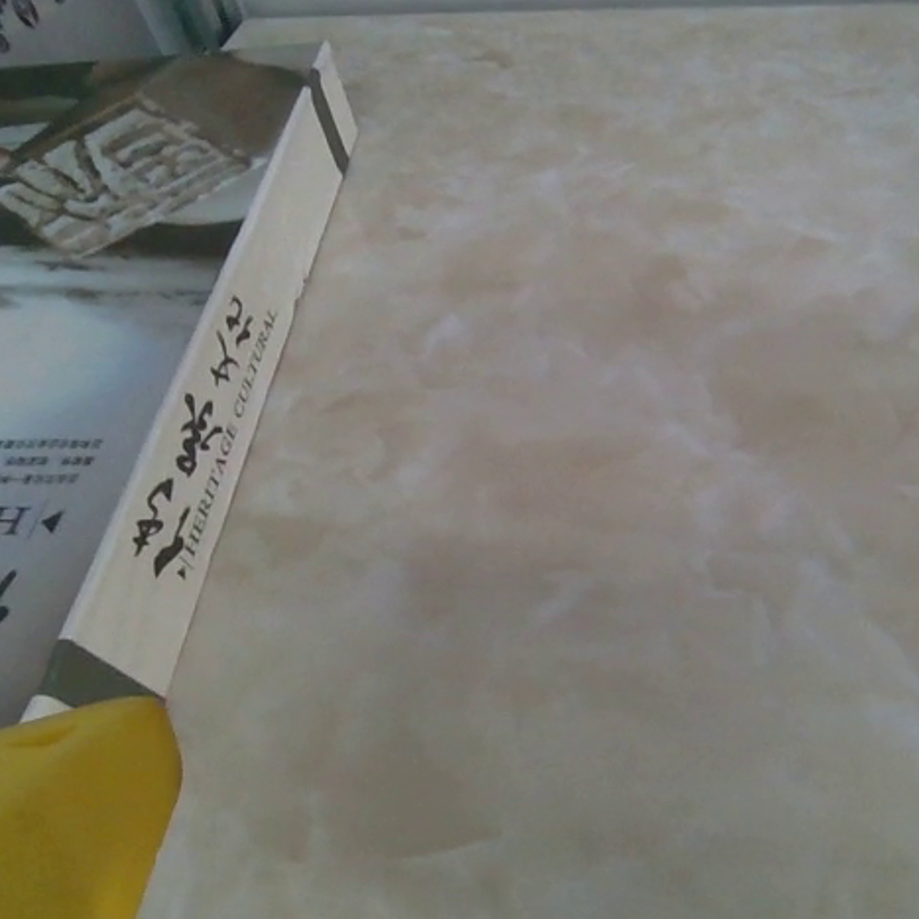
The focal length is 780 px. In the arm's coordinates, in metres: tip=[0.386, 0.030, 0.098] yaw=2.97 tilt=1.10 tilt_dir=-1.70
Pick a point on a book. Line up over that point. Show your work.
Book: pixel (73, 359)
Spot straight below the gripper: (589, 870)
Offset right in the picture: about -0.139 m
Offset up in the picture: about 0.121 m
Picture right, in the arm's axes = (cos(yaw), sin(yaw)) = (cos(2.97), sin(2.97)) = (-0.985, 0.171)
Picture up, in the arm's axes = (-sin(yaw), cos(yaw)) = (-0.171, -0.985)
Move = offset right * picture right + offset up * picture up = -0.139 * (-0.985, 0.171) + 0.121 * (-0.171, -0.985) = (0.116, -0.143) m
Goal = tip + move = (0.386, 0.030) + (0.116, -0.143) = (0.502, -0.113) m
Length of the move = sqrt(0.116^2 + (-0.143)^2) = 0.184 m
Lined up already (within 0.02 m)? 0.184 >= 0.02, so no
